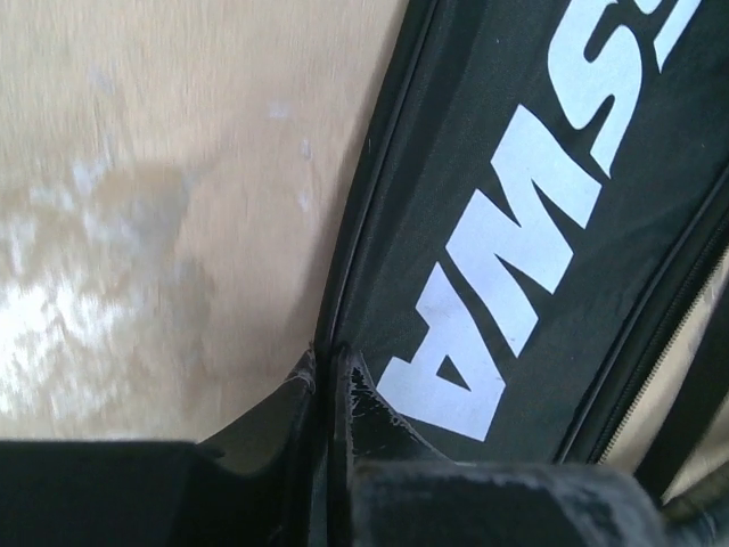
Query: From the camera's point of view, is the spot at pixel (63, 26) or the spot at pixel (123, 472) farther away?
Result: The spot at pixel (63, 26).
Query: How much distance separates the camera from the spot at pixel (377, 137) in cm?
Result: About 13.6 cm.
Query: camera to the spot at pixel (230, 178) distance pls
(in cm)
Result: About 12.6 cm.
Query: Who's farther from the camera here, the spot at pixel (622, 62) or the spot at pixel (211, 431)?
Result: The spot at pixel (622, 62).
